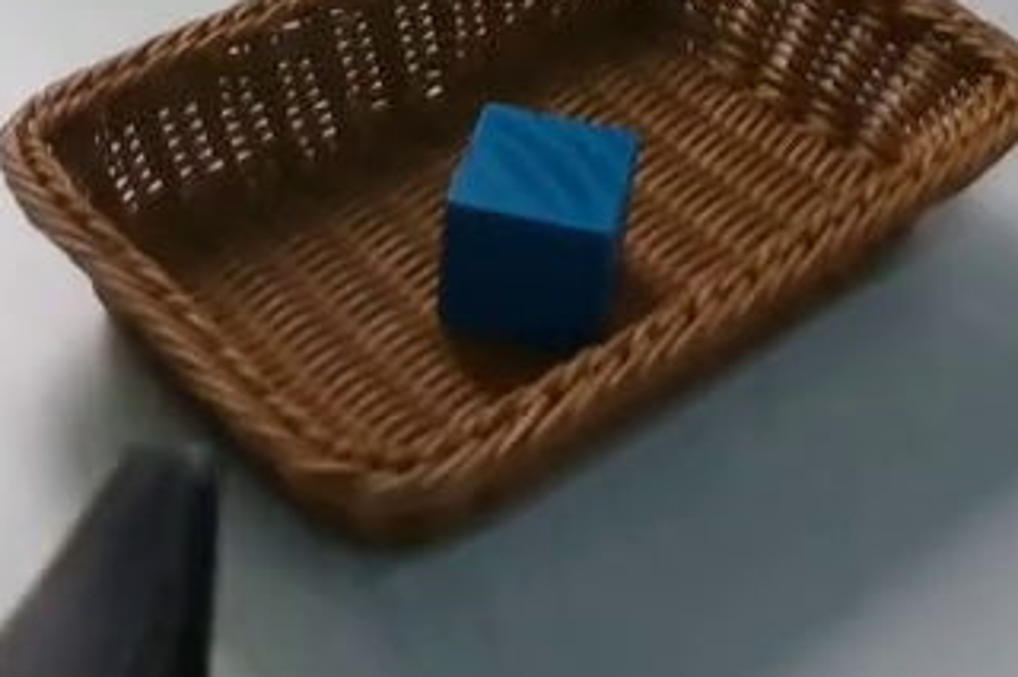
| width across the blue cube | 5 centimetres |
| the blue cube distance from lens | 56 centimetres |
